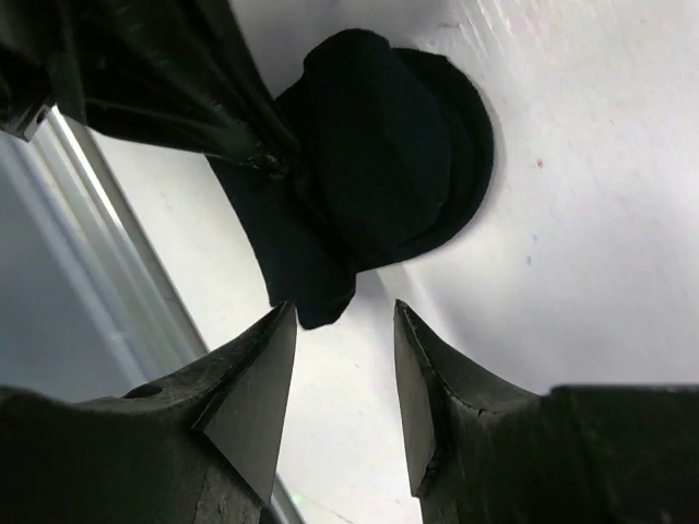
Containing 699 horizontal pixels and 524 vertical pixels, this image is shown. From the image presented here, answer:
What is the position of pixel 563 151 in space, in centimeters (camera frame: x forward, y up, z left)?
(15.9, 4.1, -7.7)

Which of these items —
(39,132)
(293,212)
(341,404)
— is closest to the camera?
(293,212)

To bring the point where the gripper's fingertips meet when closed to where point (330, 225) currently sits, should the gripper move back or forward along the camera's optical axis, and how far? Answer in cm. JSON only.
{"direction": "forward", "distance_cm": 4.8}

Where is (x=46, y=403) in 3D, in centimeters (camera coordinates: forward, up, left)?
(3.8, -1.3, 2.8)

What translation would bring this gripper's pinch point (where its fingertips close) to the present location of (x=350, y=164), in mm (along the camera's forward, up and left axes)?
(36, 60, -2)

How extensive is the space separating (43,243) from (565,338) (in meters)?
0.370

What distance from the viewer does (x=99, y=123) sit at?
15.9 centimetres

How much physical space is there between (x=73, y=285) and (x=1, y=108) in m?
0.237

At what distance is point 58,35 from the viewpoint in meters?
0.113

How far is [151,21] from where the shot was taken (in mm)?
112

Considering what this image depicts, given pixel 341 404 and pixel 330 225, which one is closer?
pixel 330 225

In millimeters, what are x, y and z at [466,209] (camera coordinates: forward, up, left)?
(175, 21, -44)

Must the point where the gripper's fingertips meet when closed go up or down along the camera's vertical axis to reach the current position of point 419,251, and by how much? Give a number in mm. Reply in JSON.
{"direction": "up", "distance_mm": 22}

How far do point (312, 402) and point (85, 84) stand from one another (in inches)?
8.02

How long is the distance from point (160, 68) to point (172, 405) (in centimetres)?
11.2

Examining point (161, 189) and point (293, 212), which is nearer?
point (293, 212)

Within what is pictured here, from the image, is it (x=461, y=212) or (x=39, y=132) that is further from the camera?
(x=39, y=132)

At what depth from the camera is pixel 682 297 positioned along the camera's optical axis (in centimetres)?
15.8

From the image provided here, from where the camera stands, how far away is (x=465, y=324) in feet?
0.661

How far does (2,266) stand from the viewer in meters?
0.375

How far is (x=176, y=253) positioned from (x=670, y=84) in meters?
0.263

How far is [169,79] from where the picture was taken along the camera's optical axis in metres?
0.138

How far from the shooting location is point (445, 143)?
6.58 inches

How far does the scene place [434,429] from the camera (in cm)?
6.9

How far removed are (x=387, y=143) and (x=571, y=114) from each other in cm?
6.9

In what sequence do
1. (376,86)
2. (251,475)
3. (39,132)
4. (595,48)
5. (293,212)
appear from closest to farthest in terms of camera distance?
(251,475) < (595,48) < (376,86) < (293,212) < (39,132)

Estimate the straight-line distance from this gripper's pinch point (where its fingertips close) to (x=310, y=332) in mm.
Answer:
103
